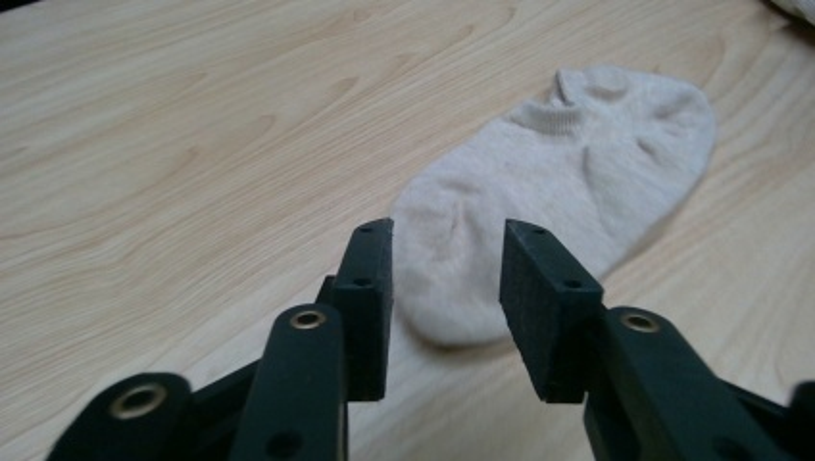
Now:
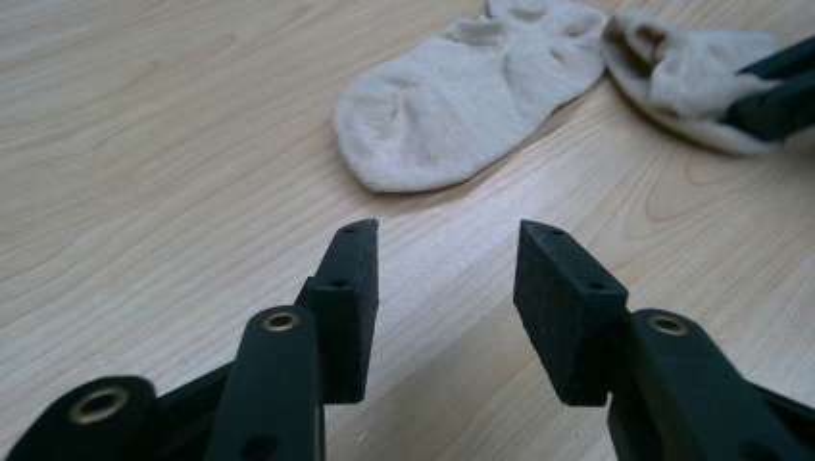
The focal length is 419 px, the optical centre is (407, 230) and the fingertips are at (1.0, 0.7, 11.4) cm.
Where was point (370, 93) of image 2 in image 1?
[425, 204]
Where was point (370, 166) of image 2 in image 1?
[426, 305]
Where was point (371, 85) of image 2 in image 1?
[427, 192]
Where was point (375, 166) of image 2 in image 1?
[433, 303]
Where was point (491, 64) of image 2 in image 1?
[566, 160]
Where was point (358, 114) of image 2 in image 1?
[412, 230]
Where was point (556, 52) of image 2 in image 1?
[645, 145]
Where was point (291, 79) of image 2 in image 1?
[335, 173]
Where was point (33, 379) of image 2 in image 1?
out of view
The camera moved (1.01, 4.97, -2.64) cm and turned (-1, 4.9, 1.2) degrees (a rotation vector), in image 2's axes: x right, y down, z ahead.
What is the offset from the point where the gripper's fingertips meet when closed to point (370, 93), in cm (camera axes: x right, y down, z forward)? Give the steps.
In image 1: (425, 204)
Lens distortion: small
Corrected for the turn = (425, 204) rotated by (1, -4.9, -1.2) degrees = (389, 197)
Disparity in y = 197 - 93 = 104 px
Pixels from centre = 197 - 230 = -33 px
Depth = (focal length · move down - pixels from centre · move ahead) / disparity = (419 · 4.97 - (-33) · (-2.64)) / 104 = (2082.43 - 87.12) / 104 = 1995.31 / 104 = 19.2 cm
Right of the camera = (x - centre x) · depth / focal length = (370 - 407) · 19.2 / 419 = -1.7 cm
Down from the camera = (y - centre y) · depth / focal length = (93 - 230) · 19.2 / 419 = -6.3 cm
From the fingertips = (right, down, depth) - fingertips = (-1.7, -6.3, 19.2) - (1.0, 0.7, 11.4) = (-2.7, -7.0, 7.8) cm
Is that point where the fingertips would close? no
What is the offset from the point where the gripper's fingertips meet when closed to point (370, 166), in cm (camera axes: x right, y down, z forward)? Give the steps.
In image 1: (426, 305)
Lens distortion: small
Corrected for the turn = (426, 305) rotated by (1, -4.9, -1.2) degrees = (392, 297)
Disparity in y = 297 - 166 = 131 px
Pixels from centre = 297 - 230 = 67 px
Depth = (focal length · move down - pixels from centre · move ahead) / disparity = (419 · 4.97 - 67 · (-2.64)) / 131 = (2082.43 - (-176.88)) / 131 = 2259.31 / 131 = 17.2 cm
Right of the camera = (x - centre x) · depth / focal length = (370 - 407) · 17.2 / 419 = -1.5 cm
Down from the camera = (y - centre y) · depth / focal length = (166 - 230) · 17.2 / 419 = -2.6 cm
From the fingertips = (right, down, depth) - fingertips = (-1.5, -2.6, 17.2) - (1.0, 0.7, 11.4) = (-2.5, -3.3, 5.8) cm
Is that point where the fingertips would close? no
